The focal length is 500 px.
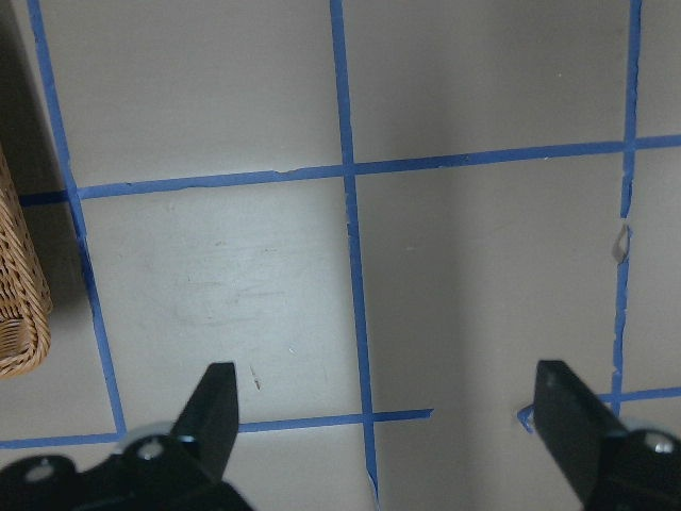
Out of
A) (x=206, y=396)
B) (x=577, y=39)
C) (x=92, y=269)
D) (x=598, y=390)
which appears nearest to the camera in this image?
(x=206, y=396)

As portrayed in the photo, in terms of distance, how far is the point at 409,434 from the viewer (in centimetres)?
47.8

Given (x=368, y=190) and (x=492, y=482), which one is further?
(x=492, y=482)

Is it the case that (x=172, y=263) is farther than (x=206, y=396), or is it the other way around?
(x=172, y=263)

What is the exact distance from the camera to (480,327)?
452 mm

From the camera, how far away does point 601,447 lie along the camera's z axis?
0.107 metres

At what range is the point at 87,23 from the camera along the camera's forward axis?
38.7 centimetres

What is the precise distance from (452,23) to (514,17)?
49 millimetres

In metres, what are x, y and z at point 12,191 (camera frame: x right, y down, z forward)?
(-0.257, -0.048, 0.379)

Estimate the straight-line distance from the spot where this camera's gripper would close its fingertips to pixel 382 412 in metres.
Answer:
0.333

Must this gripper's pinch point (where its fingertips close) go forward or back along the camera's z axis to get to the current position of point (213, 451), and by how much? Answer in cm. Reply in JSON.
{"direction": "back", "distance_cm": 3.9}

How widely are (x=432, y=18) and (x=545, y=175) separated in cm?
15.8

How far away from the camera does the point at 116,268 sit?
17.12 inches

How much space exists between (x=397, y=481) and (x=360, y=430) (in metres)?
0.068

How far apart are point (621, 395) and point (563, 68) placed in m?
0.305

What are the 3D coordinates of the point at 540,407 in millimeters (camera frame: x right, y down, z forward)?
(54, 44, 141)

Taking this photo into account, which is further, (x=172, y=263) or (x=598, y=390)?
(x=598, y=390)

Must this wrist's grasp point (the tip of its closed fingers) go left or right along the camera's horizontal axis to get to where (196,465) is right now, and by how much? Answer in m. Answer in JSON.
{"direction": "left", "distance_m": 0.042}

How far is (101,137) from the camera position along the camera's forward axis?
0.408 metres

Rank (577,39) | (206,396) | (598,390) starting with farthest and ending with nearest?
(598,390) → (577,39) → (206,396)

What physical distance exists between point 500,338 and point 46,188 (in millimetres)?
416

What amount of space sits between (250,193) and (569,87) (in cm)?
27.6

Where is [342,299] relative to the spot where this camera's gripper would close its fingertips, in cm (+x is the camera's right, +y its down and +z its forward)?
(-1.8, 0.2, 28.5)

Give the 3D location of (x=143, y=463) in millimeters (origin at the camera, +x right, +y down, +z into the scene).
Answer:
(-39, 40, 94)

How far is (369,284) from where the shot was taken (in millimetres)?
441

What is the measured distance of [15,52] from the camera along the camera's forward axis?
39.1 centimetres

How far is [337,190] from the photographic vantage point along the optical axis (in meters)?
0.421
